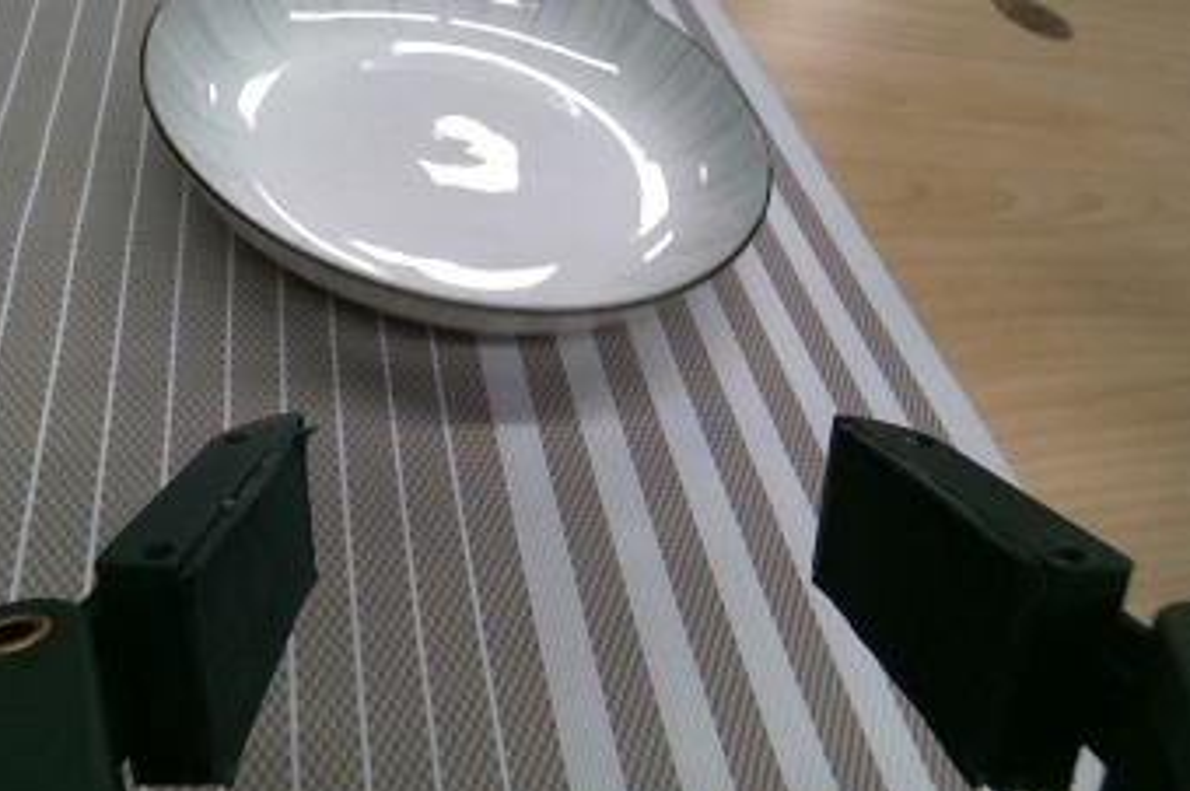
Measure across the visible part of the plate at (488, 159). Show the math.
True size: about 16.1 cm
Edge pixels: (187, 166), (768, 166)
Size in pixels = 768 - 187 = 581 px
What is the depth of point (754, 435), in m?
0.204
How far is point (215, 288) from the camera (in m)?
0.195
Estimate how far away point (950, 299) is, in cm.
25.8
